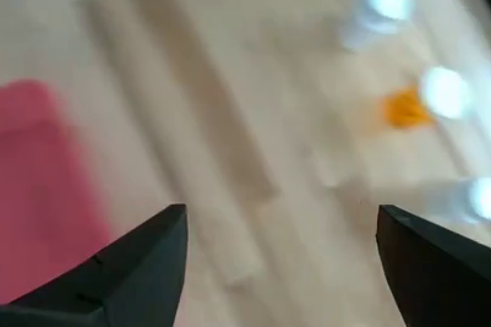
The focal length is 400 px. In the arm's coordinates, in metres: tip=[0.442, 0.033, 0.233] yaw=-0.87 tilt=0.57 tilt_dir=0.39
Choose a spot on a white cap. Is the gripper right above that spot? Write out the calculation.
White cap: pixel (446, 91)
Where the gripper would land: (208, 221)
Gap right in the picture ≈ 0.202 m
Gap up in the picture ≈ 0.112 m
Picture right, in the arm's axes = (cos(yaw), sin(yaw)) = (cos(-0.87), sin(-0.87)) = (0.645, -0.764)
Picture up, in the arm's axes = (-sin(yaw), cos(yaw)) = (0.764, 0.645)
Move = gap right × picture right + gap up × picture up = 0.202 × (0.645, -0.764) + 0.112 × (0.764, 0.645) = (0.216, -0.082) m
Target = tip + move = (0.442, 0.033) + (0.216, -0.082) = (0.658, -0.049) m
Distance to move = √(0.216² + (-0.082)²) = 0.231 m
Lined up (within 0.02 m)? 0.231 ≥ 0.02, so no
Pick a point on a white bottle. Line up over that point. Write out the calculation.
White bottle: pixel (383, 5)
Where the gripper would land: (208, 221)
Gap right in the picture ≈ 0.141 m
Gap up in the picture ≈ 0.182 m
Picture right, in the arm's axes = (cos(yaw), sin(yaw)) = (cos(-0.87), sin(-0.87)) = (0.645, -0.764)
Picture up, in the arm's axes = (-sin(yaw), cos(yaw)) = (0.764, 0.645)
Move = gap right × picture right + gap up × picture up = 0.141 × (0.645, -0.764) + 0.182 × (0.764, 0.645) = (0.230, 0.010) m
Target = tip + move = (0.442, 0.033) + (0.230, 0.010) = (0.672, 0.043) m
Distance to move = √(0.230² + 0.010²) = 0.230 m
Already lined up (within 0.02 m)? 0.230 ≥ 0.02, so no
